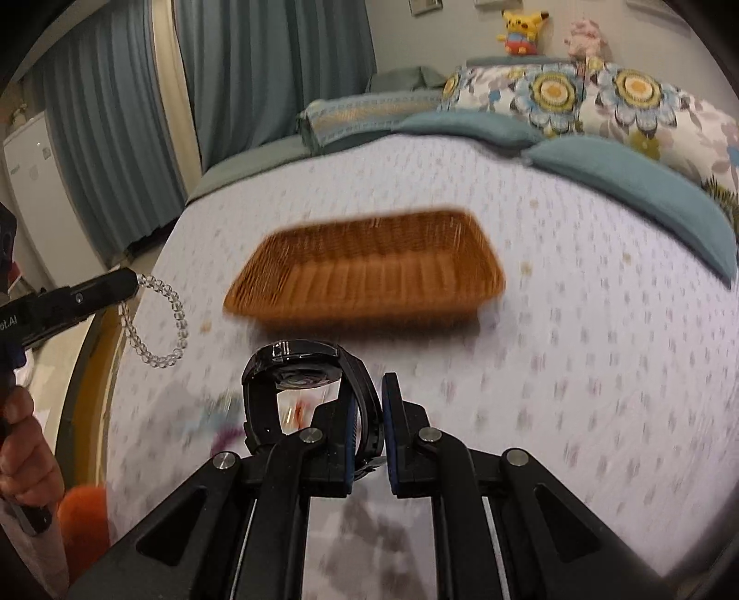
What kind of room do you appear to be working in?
It appears to be a bedroom.
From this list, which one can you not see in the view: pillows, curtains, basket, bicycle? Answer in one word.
Bicycle
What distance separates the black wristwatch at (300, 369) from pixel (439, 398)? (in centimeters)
~14.7 cm.
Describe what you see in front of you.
My gripper is holding a black watch by its strap, with an empty brown woven basket just beyond it on a bed. To the left, a hand holds another black gripper-like tool with a clear beaded bracelet hanging from its tip. Blue-grey curtains, floral pillows and a couple of plush toys are in the background.
